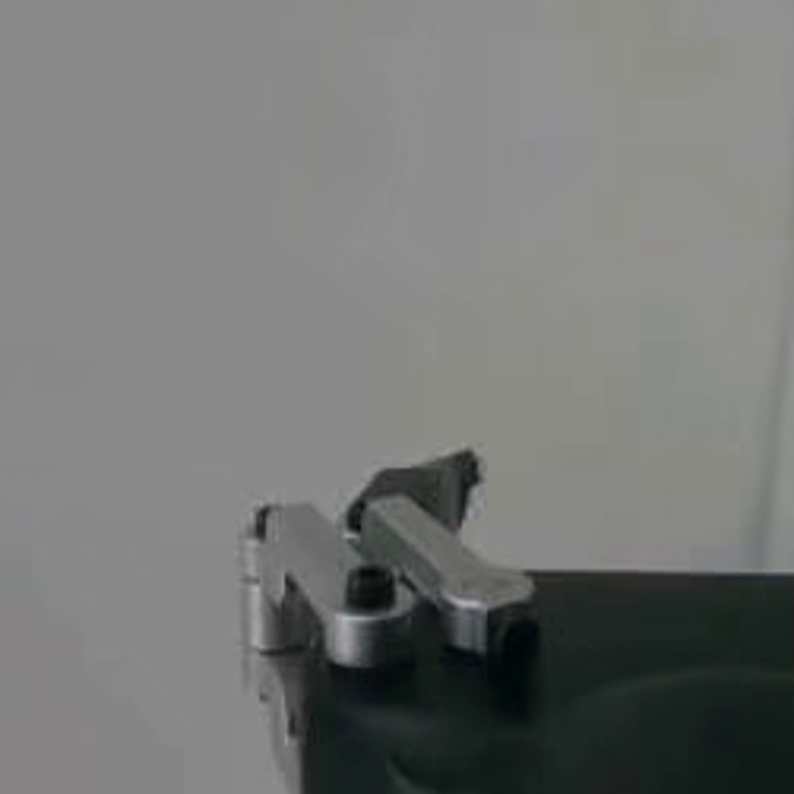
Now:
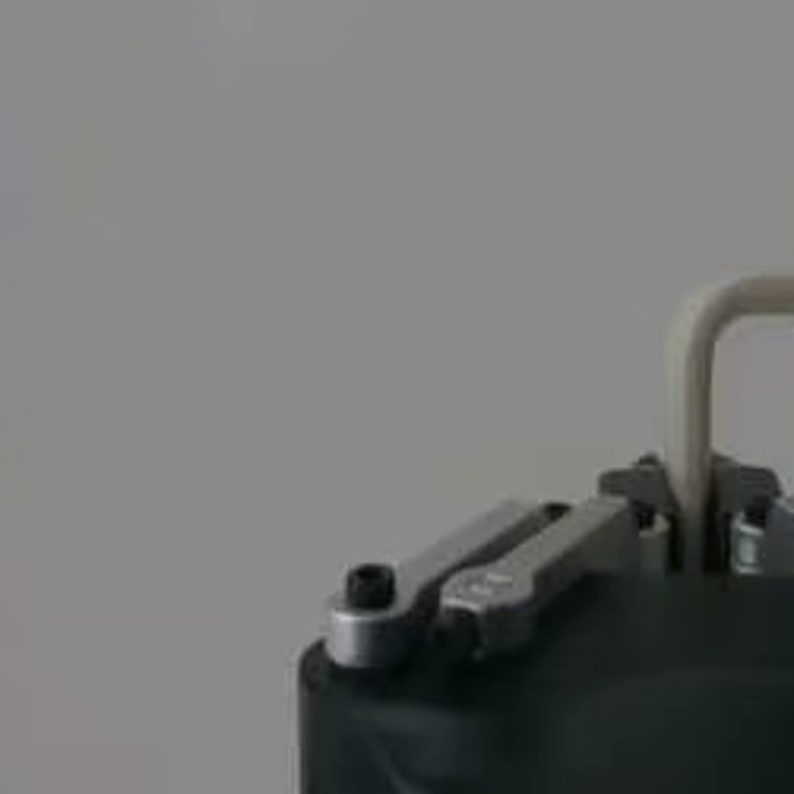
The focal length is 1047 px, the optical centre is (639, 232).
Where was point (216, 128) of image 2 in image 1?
out of view
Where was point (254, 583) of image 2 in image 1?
out of view
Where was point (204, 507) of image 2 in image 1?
out of view
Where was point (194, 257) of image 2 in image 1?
out of view
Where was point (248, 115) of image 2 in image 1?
out of view
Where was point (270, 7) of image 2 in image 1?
out of view
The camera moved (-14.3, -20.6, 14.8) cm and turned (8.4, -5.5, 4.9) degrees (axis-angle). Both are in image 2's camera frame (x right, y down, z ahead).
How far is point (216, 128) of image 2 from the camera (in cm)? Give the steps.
Same point in image 1: out of view, so can't triangulate
Depth ≈ 58.7 cm
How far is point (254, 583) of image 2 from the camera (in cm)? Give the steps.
Same point in image 1: out of view, so can't triangulate
Depth ≈ 54.5 cm
